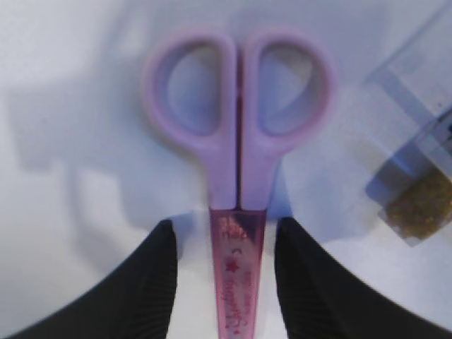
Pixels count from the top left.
### How much should the claw move across and up or down to aim at the pink scissors at (x=238, y=148), in centimeters? A rough figure will do.
Shift 0 centimeters to the right and 3 centimeters up.

### What two moves in the plane normal to the approach direction would put the TCP in line with the gold glitter glue stick at (x=413, y=207), in centimeters? A rough figure will do.
Just 6 centimeters to the right and 2 centimeters up.

